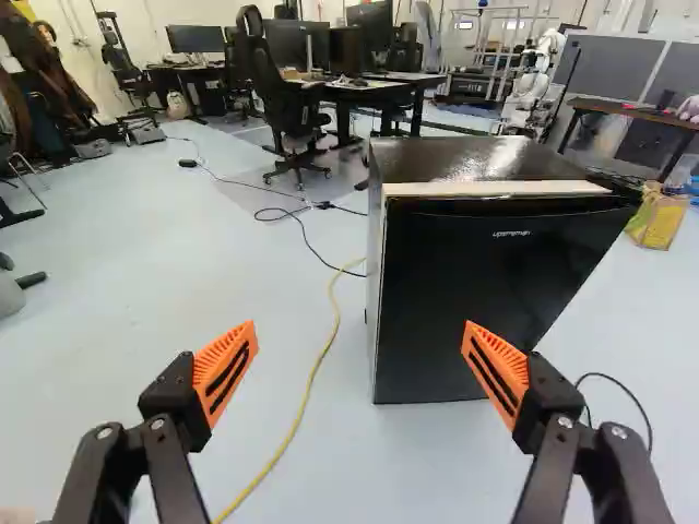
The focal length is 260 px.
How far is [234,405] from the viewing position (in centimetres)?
94.2

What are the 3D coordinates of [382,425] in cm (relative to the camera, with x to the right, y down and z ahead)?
(7.9, 52.6, 89.8)

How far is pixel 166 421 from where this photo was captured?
0.102 meters

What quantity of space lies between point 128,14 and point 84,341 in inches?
215.51

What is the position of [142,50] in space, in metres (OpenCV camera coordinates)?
(-3.557, -3.637, 4.106)

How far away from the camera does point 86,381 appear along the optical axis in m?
1.003

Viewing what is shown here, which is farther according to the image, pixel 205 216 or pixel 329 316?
pixel 205 216

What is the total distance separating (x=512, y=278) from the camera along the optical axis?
561 mm

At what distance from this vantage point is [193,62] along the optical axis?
4104mm

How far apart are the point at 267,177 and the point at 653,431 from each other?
293.7 centimetres

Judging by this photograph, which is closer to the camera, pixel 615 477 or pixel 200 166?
pixel 615 477

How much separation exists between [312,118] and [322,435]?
2166 millimetres

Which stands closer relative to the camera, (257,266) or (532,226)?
(532,226)

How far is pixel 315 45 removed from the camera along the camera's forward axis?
7.657ft

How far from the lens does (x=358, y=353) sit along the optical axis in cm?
111.9

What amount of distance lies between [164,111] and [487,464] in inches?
280.07

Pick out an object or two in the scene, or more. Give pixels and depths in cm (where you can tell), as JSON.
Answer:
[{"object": "yellow cable", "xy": [316, 369]}, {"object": "office chair", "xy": [285, 115], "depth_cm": 202.2}, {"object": "black fridge", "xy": [470, 290], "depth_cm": 57.9}]

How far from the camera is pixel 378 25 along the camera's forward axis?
84.54 inches
